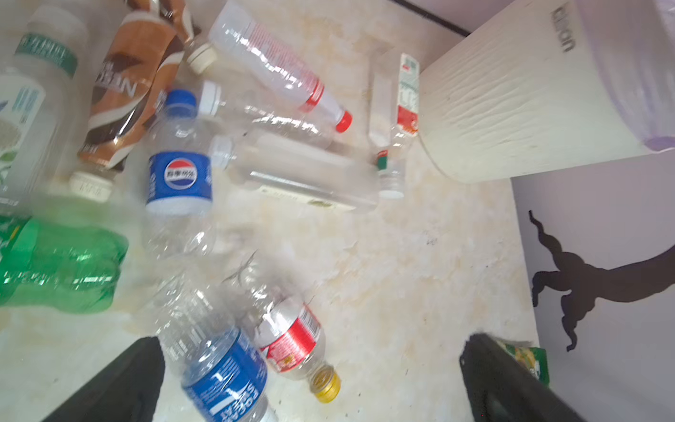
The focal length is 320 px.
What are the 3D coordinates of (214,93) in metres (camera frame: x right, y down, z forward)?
(-0.128, -0.114, 0.312)

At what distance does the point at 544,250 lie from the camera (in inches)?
28.31

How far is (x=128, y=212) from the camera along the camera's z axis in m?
0.294

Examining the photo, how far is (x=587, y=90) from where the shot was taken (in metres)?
0.355

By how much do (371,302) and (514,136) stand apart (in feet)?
0.920

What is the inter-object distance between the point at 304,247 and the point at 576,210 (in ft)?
1.881

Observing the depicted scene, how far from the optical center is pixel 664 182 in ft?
1.864

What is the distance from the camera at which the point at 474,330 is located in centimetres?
55.6

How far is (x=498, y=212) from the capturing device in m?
0.649

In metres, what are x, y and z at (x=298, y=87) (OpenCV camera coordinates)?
(-0.048, -0.140, 0.370)

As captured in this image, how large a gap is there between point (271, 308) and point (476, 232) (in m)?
0.424

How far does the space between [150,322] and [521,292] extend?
622 mm

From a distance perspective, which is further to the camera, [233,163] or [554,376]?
[554,376]

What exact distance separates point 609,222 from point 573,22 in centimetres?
42.3

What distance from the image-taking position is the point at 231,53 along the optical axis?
0.329 m

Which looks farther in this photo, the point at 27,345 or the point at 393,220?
the point at 393,220

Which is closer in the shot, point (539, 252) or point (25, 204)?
point (25, 204)

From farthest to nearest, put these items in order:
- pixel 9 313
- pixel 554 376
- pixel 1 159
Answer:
pixel 554 376
pixel 9 313
pixel 1 159

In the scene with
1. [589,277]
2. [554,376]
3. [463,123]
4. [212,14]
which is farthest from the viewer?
[554,376]

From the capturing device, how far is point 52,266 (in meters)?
0.219

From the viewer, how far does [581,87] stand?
357 millimetres

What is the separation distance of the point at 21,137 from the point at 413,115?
427mm

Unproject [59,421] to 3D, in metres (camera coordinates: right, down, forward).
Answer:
(-0.054, 0.038, 0.062)
